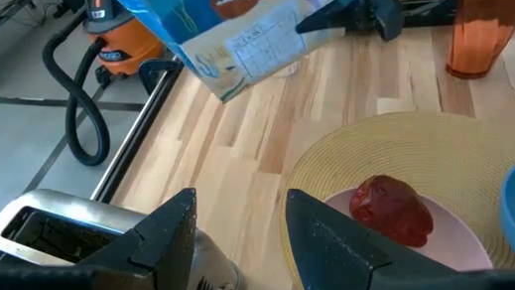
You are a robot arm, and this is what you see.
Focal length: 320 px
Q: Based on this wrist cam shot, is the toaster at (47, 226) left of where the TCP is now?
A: Yes.
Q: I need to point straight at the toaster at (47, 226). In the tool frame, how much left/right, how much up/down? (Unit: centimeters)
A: 19.7 cm to the left, then 14.6 cm down.
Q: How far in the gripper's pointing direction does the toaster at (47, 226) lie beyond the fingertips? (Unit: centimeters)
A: 20.2 cm.
